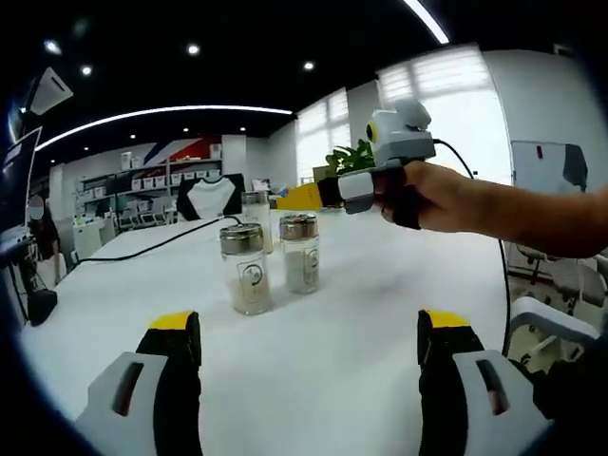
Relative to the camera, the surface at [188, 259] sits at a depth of 350 mm.
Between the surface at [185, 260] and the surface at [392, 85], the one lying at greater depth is the surface at [392, 85].
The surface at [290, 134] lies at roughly 4386 mm from the camera.
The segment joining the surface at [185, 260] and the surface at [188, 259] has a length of 8 mm.
